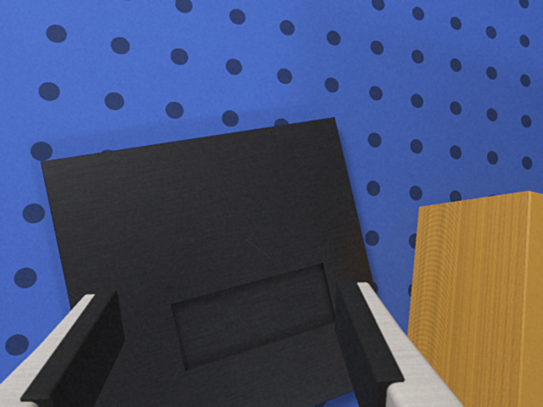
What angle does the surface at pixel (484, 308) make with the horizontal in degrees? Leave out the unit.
90
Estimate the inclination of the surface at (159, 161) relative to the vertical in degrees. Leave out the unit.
90
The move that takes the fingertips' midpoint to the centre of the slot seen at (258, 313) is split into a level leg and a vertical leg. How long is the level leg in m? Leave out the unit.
0.044
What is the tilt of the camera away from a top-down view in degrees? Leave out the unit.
18
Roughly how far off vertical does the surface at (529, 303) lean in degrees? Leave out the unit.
89
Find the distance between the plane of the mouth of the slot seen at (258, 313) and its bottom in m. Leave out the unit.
0.003
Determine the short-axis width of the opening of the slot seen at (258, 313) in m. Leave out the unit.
0.038
